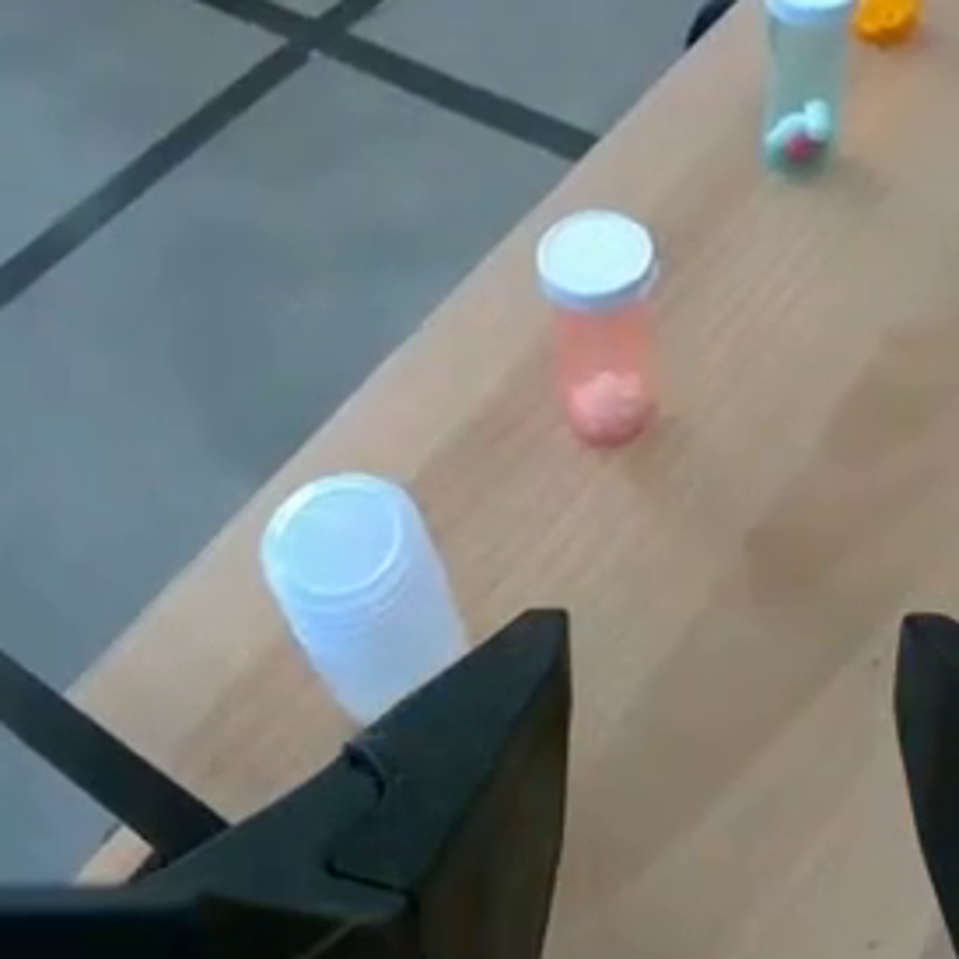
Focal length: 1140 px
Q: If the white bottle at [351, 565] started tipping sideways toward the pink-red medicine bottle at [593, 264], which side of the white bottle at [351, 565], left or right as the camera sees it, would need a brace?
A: right
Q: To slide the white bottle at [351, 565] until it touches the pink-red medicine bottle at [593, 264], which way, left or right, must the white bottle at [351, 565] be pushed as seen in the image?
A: right
